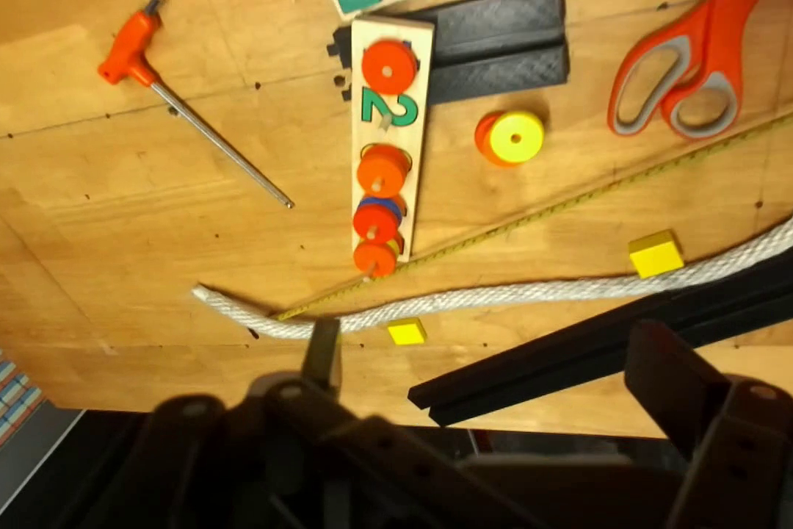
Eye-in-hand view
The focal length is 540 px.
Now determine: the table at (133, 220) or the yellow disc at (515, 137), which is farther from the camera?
table
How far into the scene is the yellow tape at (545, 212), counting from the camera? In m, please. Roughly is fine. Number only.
0.43
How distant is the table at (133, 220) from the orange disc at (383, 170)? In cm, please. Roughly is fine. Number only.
31
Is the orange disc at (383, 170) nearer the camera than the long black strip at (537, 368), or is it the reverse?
orange disc
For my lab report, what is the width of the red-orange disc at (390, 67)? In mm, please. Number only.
38
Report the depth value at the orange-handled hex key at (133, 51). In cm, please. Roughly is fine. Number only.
42
